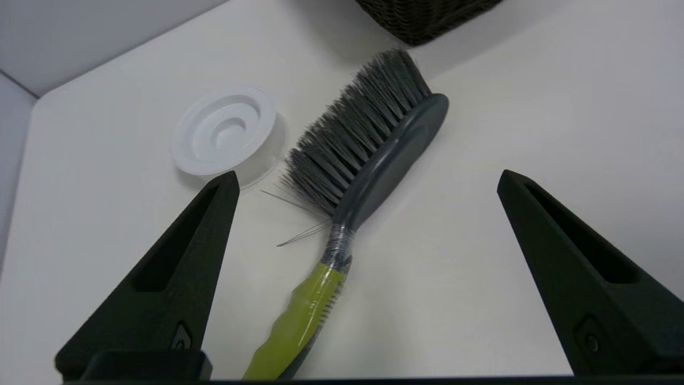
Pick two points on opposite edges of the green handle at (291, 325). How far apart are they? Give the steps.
Physical size ≈ 2.7 cm
Edges: (278, 317), (314, 339)
Size in the image = √((314 − 278)² + (339 − 317)²) = 42 px
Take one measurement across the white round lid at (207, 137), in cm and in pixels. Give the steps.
Physical size ≈ 10.1 cm
Edges: (173, 155), (272, 105)
Size in the image = √((272 − 173)² + (155 − 105)²) = 111 px
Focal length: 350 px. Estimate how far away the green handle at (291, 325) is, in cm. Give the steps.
Distance from the camera = focal length × physical size / size in the image = 350 × 2.7 / 42 = 22.5 cm
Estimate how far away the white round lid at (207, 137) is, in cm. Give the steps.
Distance from the camera = focal length × physical size / size in the image = 350 × 10.1 / 111 = 31.8 cm
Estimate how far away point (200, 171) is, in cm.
29.0
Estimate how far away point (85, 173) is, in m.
0.383
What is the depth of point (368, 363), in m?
0.215
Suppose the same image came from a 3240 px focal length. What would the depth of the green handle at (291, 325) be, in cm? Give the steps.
Distance from the camera = focal length × physical size / size in the image = 3240 × 2.7 / 42 = 208.3 cm
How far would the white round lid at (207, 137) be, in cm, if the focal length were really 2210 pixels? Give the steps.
Distance from the camera = focal length × physical size / size in the image = 2210 × 10.1 / 111 = 201.1 cm
